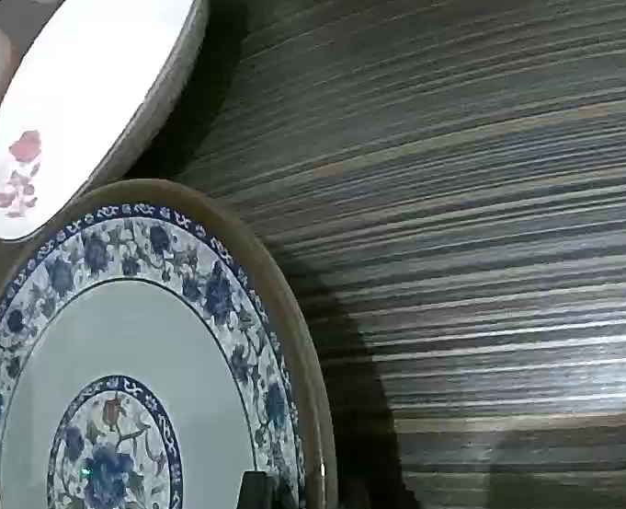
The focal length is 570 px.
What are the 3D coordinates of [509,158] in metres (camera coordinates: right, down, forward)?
(0.052, -0.027, 0.144)

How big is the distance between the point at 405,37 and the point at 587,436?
0.438 ft

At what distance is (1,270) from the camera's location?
11.32 inches

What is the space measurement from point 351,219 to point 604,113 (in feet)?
0.255

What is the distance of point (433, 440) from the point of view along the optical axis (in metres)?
0.130

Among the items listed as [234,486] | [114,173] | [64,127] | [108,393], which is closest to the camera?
[234,486]

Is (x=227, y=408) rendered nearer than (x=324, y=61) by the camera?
Yes

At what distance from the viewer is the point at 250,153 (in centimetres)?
19.8

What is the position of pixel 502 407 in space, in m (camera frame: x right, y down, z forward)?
(0.044, 0.034, 0.124)

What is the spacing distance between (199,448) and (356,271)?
0.214 feet

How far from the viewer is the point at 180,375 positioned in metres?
0.157

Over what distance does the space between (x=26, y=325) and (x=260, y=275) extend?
5.05 inches

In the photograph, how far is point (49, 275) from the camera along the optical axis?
0.201m

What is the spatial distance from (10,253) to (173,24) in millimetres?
152

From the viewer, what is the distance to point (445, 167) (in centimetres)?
15.4

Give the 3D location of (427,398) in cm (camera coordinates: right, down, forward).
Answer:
(2.8, 3.5, 13.5)

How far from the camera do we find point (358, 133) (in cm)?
17.5

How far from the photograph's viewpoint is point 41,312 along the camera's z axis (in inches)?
8.00

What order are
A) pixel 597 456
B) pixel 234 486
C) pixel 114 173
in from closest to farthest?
pixel 597 456 → pixel 234 486 → pixel 114 173

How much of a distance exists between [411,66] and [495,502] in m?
0.129

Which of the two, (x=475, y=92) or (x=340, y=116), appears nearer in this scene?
(x=475, y=92)

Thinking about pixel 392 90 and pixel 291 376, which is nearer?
pixel 291 376

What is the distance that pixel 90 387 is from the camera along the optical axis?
7.20 inches
